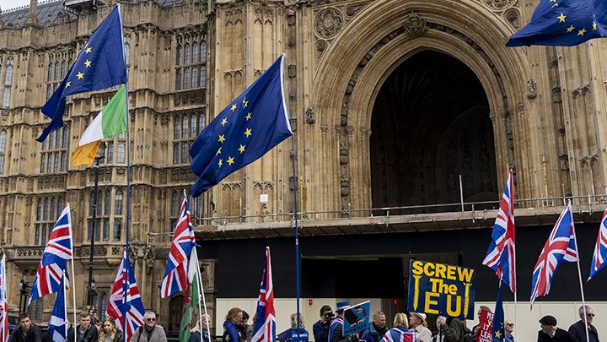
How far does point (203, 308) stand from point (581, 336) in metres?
6.18

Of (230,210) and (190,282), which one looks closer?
(190,282)

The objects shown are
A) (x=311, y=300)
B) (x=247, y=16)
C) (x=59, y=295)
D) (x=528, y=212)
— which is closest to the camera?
(x=59, y=295)

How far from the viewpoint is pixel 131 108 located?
35.1 m

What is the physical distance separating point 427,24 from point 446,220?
10908 mm

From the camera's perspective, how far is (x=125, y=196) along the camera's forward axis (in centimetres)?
3398

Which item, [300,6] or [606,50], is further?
[300,6]

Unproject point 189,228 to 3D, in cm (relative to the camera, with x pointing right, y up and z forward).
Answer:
(-214, -107, 1225)

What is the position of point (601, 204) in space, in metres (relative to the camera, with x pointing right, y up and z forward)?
(9.26, -1.06, 20.93)

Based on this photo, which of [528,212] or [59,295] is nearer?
[59,295]

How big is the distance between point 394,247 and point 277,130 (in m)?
12.2

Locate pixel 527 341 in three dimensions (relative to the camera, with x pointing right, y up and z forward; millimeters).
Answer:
(6629, -5058, 19802)

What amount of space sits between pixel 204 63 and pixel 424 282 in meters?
25.9

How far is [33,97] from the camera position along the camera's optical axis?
3880 cm

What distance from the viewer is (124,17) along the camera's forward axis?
119 ft

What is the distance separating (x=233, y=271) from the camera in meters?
24.5

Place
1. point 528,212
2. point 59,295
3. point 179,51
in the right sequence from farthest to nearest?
1. point 179,51
2. point 528,212
3. point 59,295

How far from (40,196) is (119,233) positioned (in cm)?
654

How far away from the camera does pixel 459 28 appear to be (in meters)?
28.1

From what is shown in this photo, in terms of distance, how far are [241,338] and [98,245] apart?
2339 centimetres

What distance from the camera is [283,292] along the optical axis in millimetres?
23099

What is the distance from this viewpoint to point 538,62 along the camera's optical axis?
2567 centimetres

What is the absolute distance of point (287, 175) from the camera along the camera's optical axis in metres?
27.9
